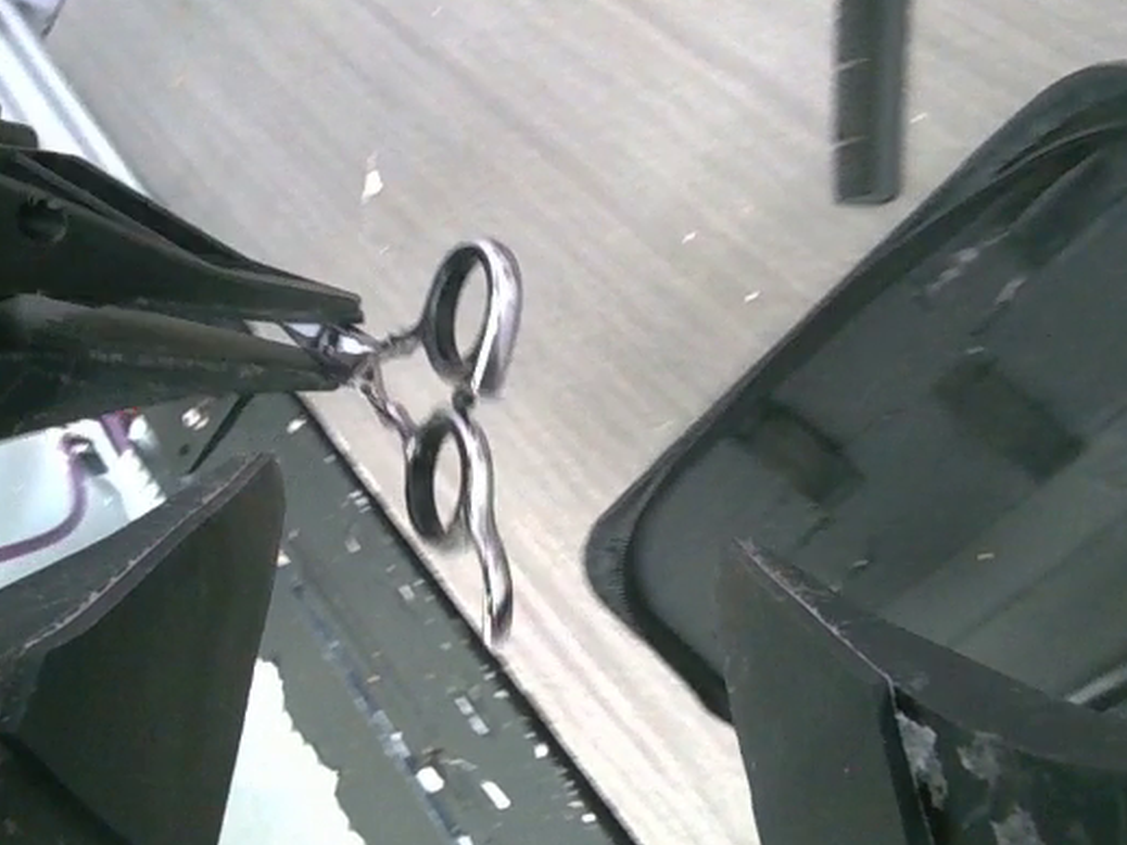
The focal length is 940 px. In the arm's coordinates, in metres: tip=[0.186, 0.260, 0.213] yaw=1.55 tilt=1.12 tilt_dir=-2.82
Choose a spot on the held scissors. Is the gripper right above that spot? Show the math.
Held scissors: at (457, 431)
Spot straight below the gripper: (830, 561)
Gap right in the picture ≈ -0.022 m
Gap up in the picture ≈ 0.024 m
Picture right, in the arm's axes = (cos(yaw), sin(yaw)) = (cos(1.55), sin(1.55)) = (0.021, 1.000)
Picture up, in the arm's axes = (-sin(yaw), cos(yaw)) = (-1.000, 0.021)
Move = gap right · picture right + gap up · picture up = -0.022 · (0.021, 1.000) + 0.024 · (-1.000, 0.021) = (-0.024, -0.021) m
Goal = tip + move = (0.186, 0.260) + (-0.024, -0.021) = (0.162, 0.239) m
Distance to move = √((-0.024)² + (-0.021)²) = 0.032 m
Lined up (within 0.02 m)? 0.032 ≥ 0.02, so no
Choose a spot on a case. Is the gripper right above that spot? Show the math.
Case: at (1097, 420)
Spot straight below the gripper: (830, 561)
Gap right in the picture ≈ 0.080 m
Gap up in the picture ≈ 0.040 m
Picture right, in the arm's axes = (cos(yaw), sin(yaw)) = (cos(1.55), sin(1.55)) = (0.021, 1.000)
Picture up, in the arm's axes = (-sin(yaw), cos(yaw)) = (-1.000, 0.021)
Move = gap right · picture right + gap up · picture up = 0.080 · (0.021, 1.000) + 0.040 · (-1.000, 0.021) = (-0.038, 0.081) m
Goal = tip + move = (0.186, 0.260) + (-0.038, 0.081) = (0.148, 0.341) m
Distance to move = √((-0.038)² + 0.081²) = 0.089 m
Lined up (within 0.02 m)? 0.089 ≥ 0.02, so no
